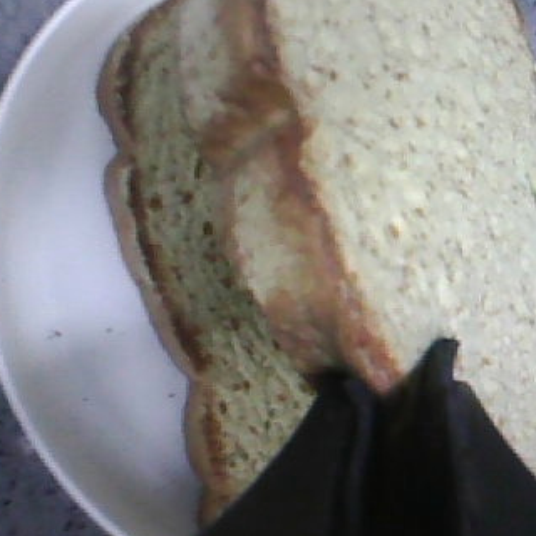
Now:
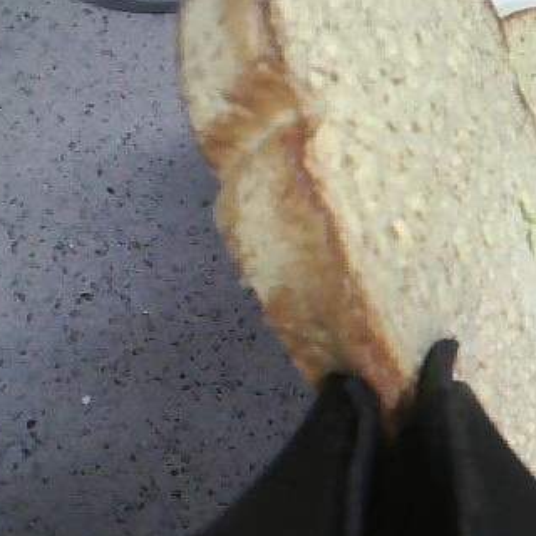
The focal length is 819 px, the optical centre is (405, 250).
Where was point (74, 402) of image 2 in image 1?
out of view
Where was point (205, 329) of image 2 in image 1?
out of view
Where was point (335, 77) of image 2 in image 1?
moved
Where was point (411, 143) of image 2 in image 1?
moved
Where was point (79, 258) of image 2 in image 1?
out of view
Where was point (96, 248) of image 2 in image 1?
out of view
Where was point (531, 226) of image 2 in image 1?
moved
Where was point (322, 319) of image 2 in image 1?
moved
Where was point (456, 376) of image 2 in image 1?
moved
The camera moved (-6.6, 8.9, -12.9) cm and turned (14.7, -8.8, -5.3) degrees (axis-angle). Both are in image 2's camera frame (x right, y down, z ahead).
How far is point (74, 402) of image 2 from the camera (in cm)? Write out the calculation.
Match in image 1: out of view, so can't triangulate
Depth ~ 24.9 cm
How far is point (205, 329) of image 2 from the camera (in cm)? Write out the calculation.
Match in image 1: out of view, so can't triangulate
Depth ~ 27.2 cm
